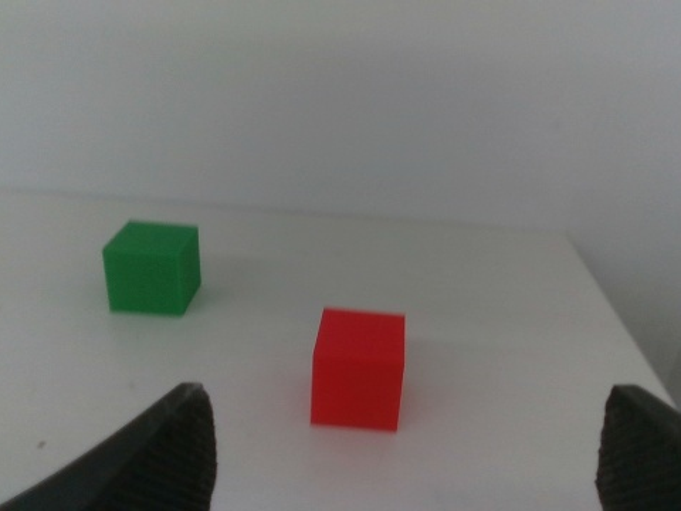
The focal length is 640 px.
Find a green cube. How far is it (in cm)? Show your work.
Location: (152, 254)
Endpoints: (104, 268), (199, 268)
Span in pixels = 199 − 104 = 95 px
Actual span ≈ 6.8 cm
Depth = focal length × actual span ÷ span in pixels = 640 × 6.8 ÷ 95 = 45.8 cm
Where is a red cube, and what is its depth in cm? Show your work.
Location: (359, 347)
Endpoints: (353, 425), (363, 311)
Span in pixels = √((363 − 353)² + (425 − 311)²) = 114 px
Actual span ≈ 6.7 cm
Depth = focal length × actual span ÷ span in pixels = 640 × 6.7 ÷ 114 = 37.6 cm
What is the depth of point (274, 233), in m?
0.598
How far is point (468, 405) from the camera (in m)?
0.407
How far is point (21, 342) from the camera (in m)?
0.417
